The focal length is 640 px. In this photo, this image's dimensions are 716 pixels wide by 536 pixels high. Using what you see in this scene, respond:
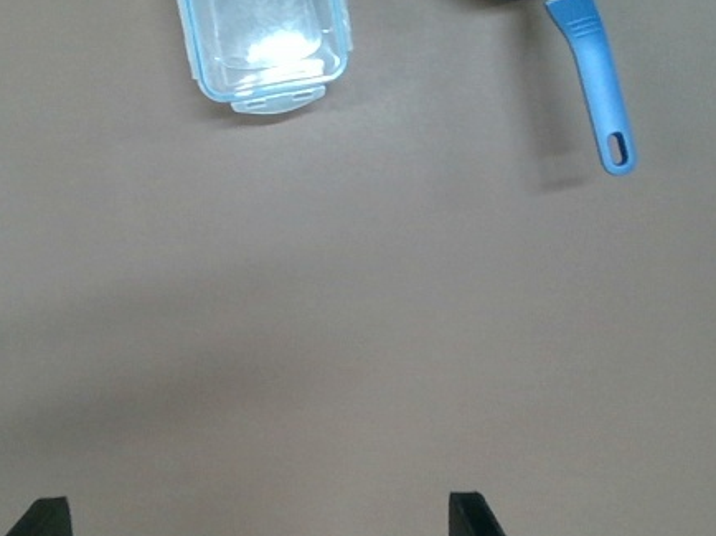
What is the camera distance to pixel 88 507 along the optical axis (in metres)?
0.649

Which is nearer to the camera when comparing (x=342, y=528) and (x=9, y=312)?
(x=9, y=312)

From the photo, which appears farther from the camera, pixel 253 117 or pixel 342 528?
pixel 342 528

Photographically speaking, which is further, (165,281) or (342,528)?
(342,528)

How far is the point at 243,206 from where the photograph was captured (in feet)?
2.062

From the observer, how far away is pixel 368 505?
2.239ft

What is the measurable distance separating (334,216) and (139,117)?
0.699ft

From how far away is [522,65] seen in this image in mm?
637

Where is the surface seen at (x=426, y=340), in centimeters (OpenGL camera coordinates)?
(6.9, -7.5, -66.6)

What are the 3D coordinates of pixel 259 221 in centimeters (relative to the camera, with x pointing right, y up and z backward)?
(-9.8, 4.6, -63.2)

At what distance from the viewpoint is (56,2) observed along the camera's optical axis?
57.9cm

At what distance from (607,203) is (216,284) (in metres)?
0.402

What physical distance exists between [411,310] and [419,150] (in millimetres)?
161

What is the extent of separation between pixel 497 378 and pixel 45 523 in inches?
23.13

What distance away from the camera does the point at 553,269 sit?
0.669 m

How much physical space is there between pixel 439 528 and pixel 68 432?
0.406 m

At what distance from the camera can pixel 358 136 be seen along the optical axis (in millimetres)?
631

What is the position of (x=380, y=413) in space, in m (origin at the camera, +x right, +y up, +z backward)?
(0.022, -0.152, -0.671)

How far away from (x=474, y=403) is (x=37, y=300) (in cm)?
46.1

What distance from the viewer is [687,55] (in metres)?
0.649

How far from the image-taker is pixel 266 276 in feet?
2.097
